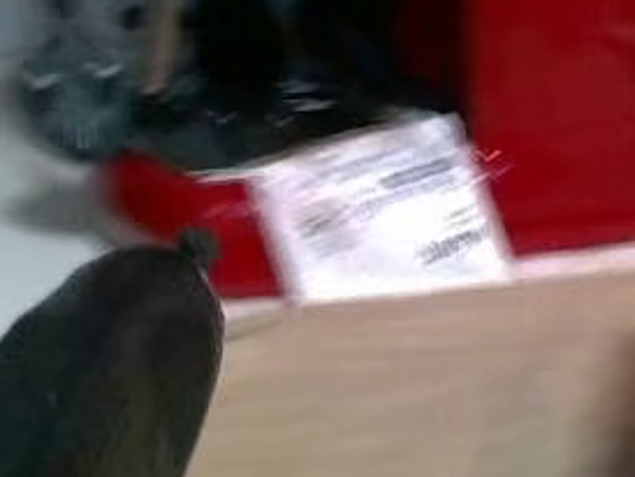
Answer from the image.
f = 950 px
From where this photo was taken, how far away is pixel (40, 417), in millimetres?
67

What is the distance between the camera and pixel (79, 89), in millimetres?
347

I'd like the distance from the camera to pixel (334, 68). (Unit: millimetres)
433

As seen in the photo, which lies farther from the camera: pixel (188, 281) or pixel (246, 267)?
pixel (246, 267)

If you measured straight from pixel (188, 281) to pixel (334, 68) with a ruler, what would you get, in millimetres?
348

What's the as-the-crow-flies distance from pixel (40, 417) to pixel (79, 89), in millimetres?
295

